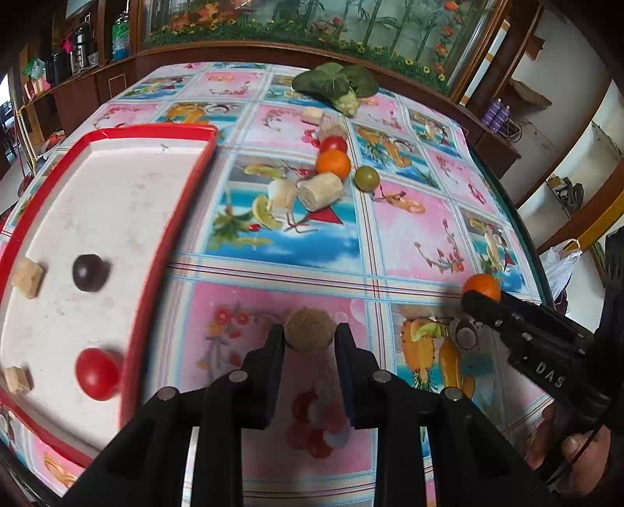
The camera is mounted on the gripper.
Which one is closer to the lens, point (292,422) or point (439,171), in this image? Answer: Point (292,422).
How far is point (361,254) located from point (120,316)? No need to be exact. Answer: Just about 19 centimeters.
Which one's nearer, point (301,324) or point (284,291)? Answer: Point (301,324) is closest.
